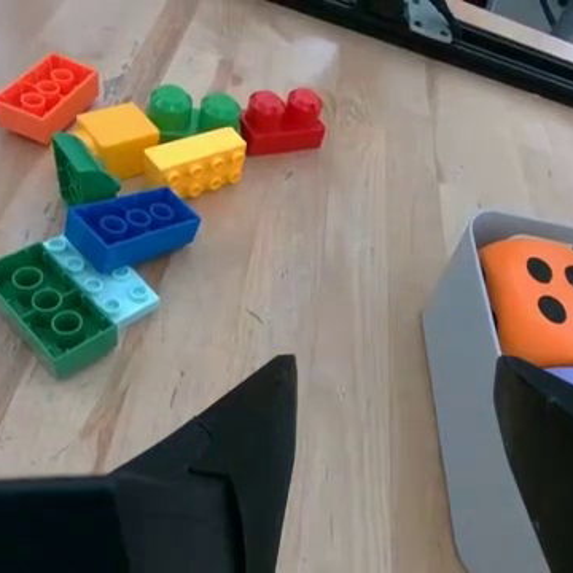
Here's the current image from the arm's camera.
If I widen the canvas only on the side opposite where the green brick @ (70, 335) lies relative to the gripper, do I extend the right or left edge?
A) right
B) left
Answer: A)
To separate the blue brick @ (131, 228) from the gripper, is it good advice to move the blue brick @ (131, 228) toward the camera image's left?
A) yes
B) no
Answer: A)
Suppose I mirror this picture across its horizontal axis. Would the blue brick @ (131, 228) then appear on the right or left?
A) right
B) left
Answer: B)
